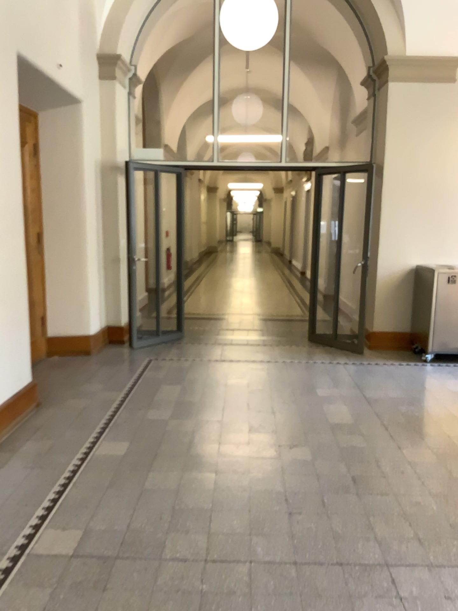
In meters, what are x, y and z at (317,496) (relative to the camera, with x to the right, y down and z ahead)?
(0.49, 1.08, 2.80)

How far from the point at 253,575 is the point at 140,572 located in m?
0.48

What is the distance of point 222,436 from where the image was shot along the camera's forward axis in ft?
11.7

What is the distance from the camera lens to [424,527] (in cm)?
253

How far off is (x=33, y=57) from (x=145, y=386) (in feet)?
9.30

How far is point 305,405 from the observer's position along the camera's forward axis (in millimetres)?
4168

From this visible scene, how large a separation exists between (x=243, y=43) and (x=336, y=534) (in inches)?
147

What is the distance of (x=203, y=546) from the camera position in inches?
93.3

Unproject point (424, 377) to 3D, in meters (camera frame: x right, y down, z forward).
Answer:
(1.86, 0.74, 4.86)

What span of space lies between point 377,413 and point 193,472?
5.51ft

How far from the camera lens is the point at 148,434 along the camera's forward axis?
3.60m

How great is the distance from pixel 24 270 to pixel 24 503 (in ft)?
5.98

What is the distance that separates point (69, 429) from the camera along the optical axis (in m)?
3.65

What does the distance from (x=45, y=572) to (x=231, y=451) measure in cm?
143

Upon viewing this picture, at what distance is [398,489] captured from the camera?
289cm

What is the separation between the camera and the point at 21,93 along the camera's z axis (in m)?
4.25

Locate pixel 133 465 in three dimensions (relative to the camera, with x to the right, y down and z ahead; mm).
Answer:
(-579, 1020, 3143)

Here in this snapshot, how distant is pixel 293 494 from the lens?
111 inches
